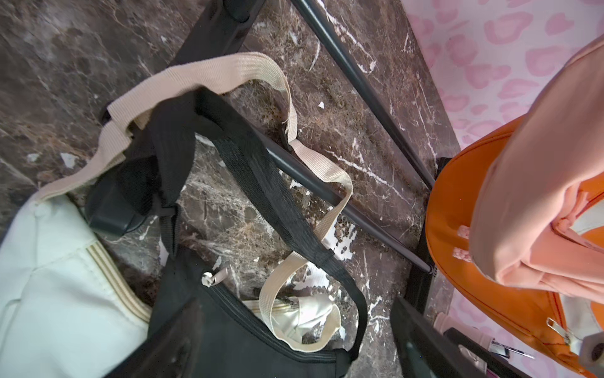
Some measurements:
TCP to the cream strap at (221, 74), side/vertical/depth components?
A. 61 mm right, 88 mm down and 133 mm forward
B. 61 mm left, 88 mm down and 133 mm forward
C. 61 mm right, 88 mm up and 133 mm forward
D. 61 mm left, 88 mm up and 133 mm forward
D
